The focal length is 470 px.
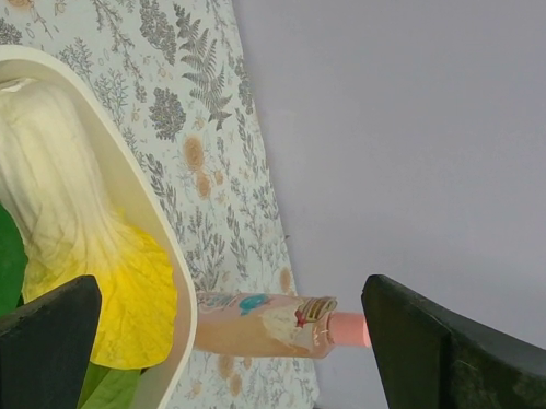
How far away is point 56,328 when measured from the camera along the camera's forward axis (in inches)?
4.28

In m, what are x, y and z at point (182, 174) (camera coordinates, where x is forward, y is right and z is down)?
(0.530, -0.103, -0.034)

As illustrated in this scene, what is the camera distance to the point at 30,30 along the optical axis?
363mm

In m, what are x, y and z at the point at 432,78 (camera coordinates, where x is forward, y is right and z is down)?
(0.601, 0.193, -0.153)

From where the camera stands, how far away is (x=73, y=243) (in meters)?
0.283

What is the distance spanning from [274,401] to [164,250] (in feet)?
1.399

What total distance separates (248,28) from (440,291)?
462mm

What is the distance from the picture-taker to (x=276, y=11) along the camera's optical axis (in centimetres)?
65.0

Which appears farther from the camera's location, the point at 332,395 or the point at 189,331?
the point at 332,395

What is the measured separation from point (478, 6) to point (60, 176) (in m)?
0.497

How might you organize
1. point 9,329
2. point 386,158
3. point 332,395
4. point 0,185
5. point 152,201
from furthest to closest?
point 332,395 > point 386,158 > point 152,201 > point 0,185 > point 9,329

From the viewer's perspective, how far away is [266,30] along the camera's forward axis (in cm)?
66.5

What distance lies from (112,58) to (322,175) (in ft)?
1.179

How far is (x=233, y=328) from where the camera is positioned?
0.455 meters

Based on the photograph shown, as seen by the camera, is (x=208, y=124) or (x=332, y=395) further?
(x=332, y=395)

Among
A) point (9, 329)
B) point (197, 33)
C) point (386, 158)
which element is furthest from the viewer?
point (386, 158)

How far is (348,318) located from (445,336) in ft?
1.141

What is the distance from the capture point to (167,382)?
1.197 feet

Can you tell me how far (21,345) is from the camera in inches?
3.55

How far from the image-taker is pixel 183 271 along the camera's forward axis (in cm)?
39.3

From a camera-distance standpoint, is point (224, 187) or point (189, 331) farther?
point (224, 187)

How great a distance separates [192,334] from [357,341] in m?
0.148

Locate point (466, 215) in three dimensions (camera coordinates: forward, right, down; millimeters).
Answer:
(643, 252, 16)
